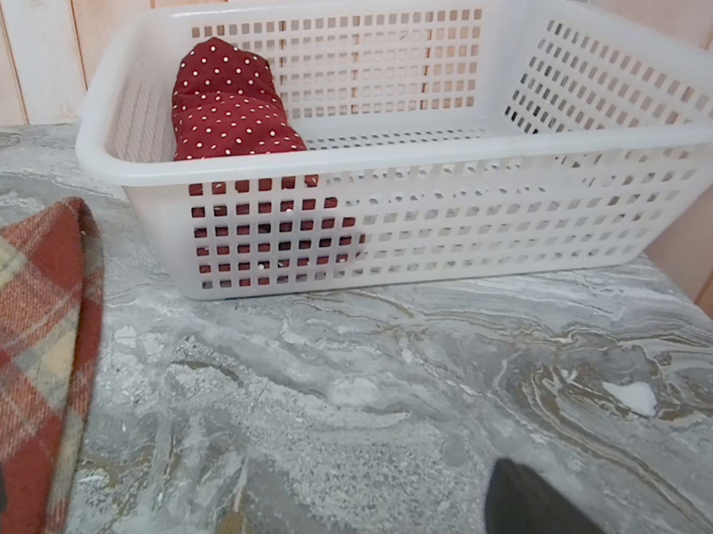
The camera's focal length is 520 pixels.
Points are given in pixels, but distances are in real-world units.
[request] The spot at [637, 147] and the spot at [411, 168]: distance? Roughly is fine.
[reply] about 0.10m
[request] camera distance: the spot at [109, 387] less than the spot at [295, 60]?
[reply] yes
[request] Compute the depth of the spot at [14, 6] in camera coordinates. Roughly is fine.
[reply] about 0.39m
